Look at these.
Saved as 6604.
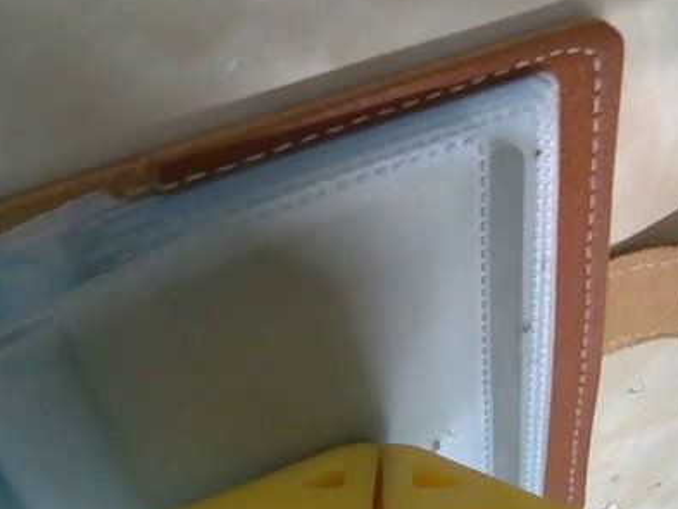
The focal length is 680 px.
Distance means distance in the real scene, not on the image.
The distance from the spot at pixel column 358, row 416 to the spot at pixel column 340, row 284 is 22mm.
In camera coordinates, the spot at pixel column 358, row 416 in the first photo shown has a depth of 92mm.
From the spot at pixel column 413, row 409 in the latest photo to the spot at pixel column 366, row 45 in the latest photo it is 51mm.
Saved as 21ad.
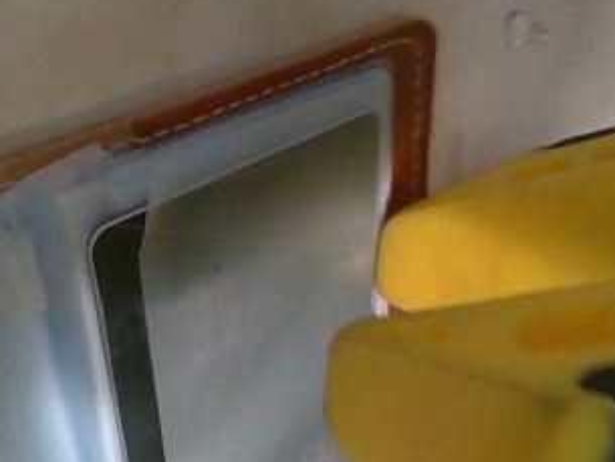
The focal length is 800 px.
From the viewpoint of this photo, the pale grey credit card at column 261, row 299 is 127mm away.
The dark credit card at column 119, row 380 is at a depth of 111mm.
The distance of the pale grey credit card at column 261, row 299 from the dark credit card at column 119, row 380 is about 27mm.
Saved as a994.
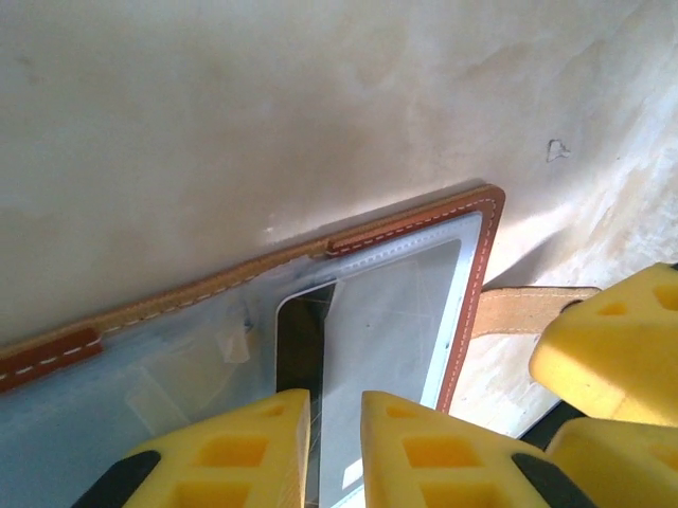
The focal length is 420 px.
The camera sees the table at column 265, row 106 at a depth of 65mm.
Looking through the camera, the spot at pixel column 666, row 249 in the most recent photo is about 287mm away.
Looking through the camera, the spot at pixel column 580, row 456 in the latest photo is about 63mm away.
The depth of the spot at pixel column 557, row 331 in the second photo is 86mm.
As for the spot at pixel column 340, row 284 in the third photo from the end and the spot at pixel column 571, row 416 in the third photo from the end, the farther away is the spot at pixel column 571, row 416 in the third photo from the end.
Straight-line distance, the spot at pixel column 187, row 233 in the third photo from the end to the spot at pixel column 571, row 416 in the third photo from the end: 82mm.
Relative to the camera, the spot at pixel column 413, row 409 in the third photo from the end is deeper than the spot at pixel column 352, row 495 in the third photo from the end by 21mm.
